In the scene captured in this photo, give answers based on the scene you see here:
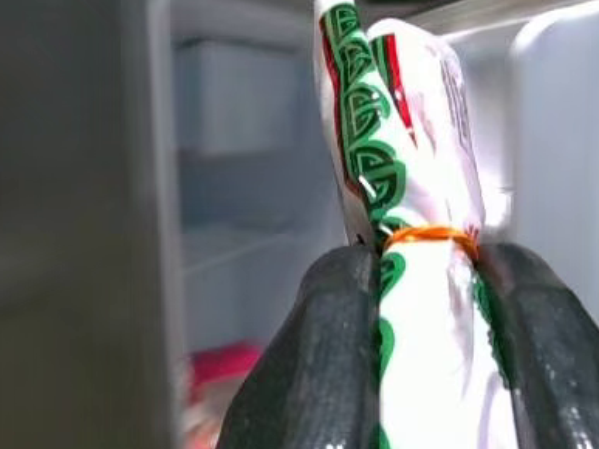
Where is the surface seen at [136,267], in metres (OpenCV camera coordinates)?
(-0.101, 0.027, 0.413)

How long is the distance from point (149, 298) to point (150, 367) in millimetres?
48

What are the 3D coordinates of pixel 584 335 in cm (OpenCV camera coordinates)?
(3.0, 1.2, 6.5)

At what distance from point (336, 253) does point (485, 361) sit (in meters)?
0.026

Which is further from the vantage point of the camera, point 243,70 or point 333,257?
point 243,70

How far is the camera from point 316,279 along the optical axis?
8.1 centimetres

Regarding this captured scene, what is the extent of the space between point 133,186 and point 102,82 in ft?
0.212

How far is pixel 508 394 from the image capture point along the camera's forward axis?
65mm

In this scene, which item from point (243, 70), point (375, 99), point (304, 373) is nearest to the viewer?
point (304, 373)

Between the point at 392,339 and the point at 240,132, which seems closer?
the point at 392,339

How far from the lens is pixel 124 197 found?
406mm

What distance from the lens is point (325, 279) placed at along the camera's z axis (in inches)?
3.11

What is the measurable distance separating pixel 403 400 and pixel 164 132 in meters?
0.347

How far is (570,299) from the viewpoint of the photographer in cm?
7.1

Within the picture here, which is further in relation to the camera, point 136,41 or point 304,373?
point 136,41

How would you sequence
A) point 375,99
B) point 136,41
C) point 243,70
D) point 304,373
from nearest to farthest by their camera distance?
point 304,373 < point 375,99 < point 136,41 < point 243,70

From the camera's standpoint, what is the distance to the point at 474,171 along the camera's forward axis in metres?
0.096

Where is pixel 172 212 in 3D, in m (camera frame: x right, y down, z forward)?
(-0.077, -0.007, 0.402)

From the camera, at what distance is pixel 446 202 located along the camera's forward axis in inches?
3.41

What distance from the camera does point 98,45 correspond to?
1.280 ft

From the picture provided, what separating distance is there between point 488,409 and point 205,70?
525 mm

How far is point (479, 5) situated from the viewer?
48.2 centimetres

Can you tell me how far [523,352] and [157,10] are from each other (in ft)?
1.170
